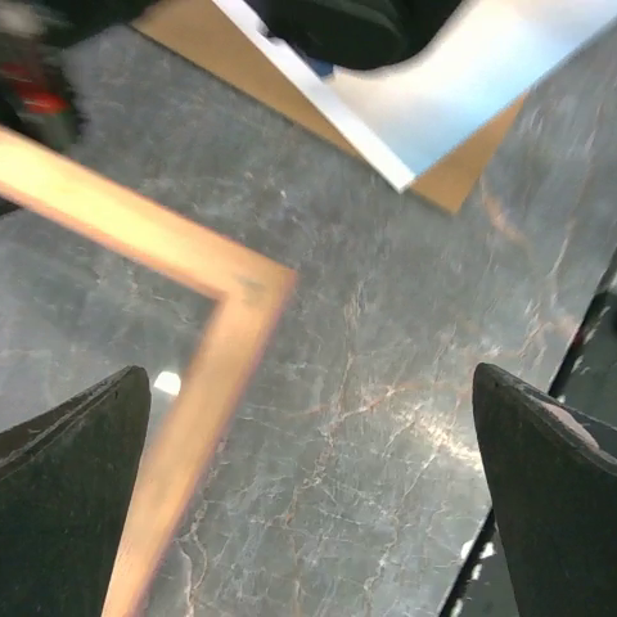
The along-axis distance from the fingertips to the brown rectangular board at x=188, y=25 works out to 0.29 m.
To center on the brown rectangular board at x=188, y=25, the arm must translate left.
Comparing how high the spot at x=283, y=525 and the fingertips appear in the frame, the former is lower.
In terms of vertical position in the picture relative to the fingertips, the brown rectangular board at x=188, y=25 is further up.
